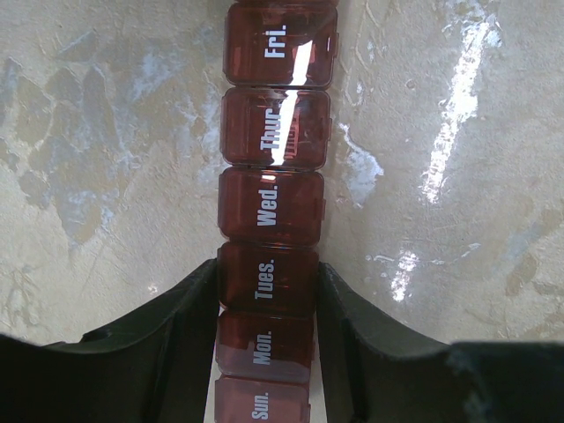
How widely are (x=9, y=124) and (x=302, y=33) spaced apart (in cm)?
14.8

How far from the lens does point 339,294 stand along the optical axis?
0.103m

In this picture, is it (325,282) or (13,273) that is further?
(13,273)

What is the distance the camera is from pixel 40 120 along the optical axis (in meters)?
0.161

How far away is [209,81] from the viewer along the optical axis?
0.146m

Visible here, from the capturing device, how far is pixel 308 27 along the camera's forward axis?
11.6 cm

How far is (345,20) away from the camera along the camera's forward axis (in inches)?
5.30

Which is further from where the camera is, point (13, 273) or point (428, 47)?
point (13, 273)

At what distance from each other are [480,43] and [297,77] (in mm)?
73

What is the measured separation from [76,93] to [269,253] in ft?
0.384

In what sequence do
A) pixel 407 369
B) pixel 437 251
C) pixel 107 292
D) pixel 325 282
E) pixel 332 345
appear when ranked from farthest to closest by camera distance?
pixel 107 292, pixel 437 251, pixel 325 282, pixel 332 345, pixel 407 369

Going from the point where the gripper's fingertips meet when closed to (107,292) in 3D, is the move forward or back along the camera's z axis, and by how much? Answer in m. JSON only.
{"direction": "forward", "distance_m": 0.022}

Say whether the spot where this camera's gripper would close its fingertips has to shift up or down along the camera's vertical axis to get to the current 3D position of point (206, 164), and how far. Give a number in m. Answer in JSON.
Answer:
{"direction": "up", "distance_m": 0.046}

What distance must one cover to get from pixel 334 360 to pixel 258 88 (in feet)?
0.303

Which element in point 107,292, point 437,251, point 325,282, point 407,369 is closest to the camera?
point 407,369

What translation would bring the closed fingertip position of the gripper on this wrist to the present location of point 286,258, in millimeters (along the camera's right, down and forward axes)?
(8, -8, -19)

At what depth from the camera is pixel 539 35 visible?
0.126 metres

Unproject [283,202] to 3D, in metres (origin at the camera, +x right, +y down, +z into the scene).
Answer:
(-0.002, -0.004, 0.126)

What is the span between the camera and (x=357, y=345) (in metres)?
0.069

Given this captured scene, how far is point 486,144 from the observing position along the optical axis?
0.440 ft

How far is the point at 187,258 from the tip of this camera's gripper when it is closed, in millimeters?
41

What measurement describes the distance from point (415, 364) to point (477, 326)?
126 millimetres

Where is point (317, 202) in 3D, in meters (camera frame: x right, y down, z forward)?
(0.011, -0.004, 0.125)

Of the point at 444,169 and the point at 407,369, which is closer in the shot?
the point at 407,369

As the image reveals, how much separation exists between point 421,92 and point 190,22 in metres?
0.100

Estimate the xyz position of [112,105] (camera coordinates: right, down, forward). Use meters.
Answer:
(-0.079, -0.049, 0.154)

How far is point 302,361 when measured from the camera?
5.28 inches
